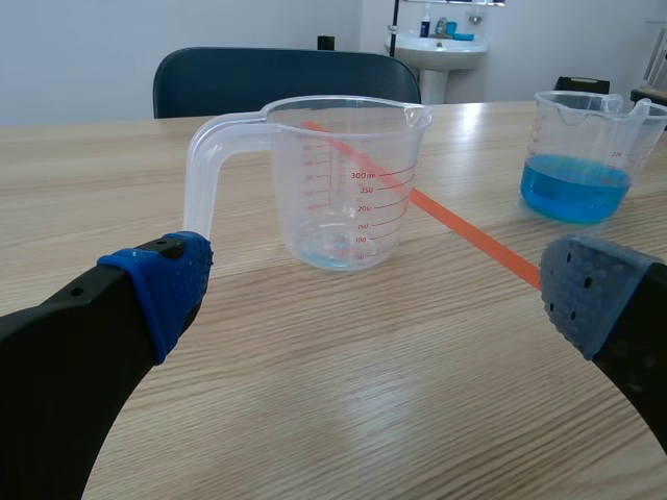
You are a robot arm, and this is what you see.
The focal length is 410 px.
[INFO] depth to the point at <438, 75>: 2.09 metres
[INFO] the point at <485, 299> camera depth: 0.23 metres
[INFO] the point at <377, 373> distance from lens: 0.18 metres
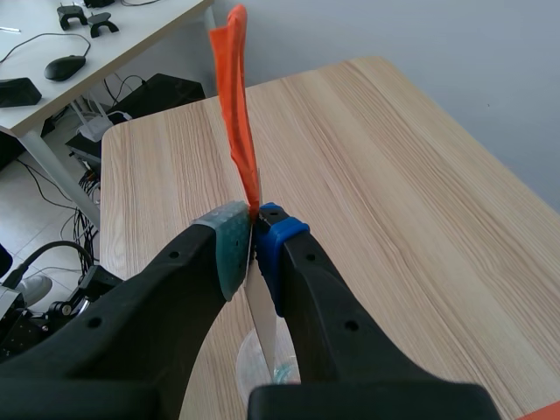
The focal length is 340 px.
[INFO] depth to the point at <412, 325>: 0.38 metres
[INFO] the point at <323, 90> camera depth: 0.68 metres
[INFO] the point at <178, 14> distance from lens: 0.97 metres
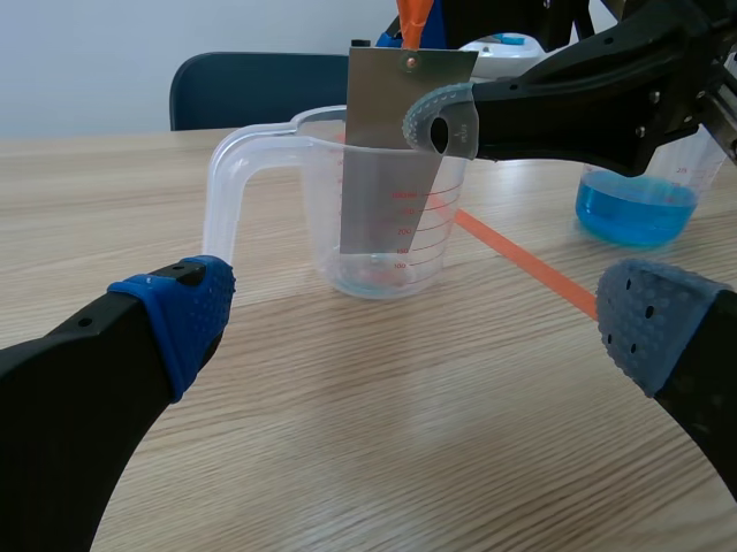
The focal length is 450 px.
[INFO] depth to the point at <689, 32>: 0.13 metres
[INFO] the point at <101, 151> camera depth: 0.46 metres
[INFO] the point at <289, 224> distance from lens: 0.33 metres
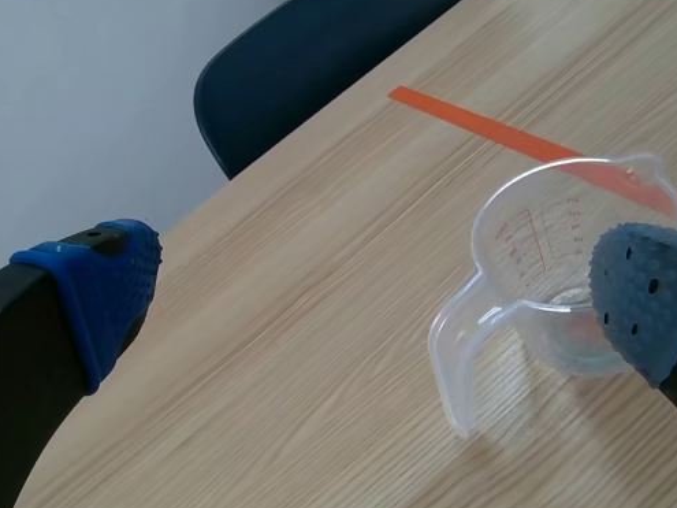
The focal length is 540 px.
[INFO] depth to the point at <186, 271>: 0.51 metres
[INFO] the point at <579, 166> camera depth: 0.28 metres
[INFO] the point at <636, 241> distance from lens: 0.10 metres
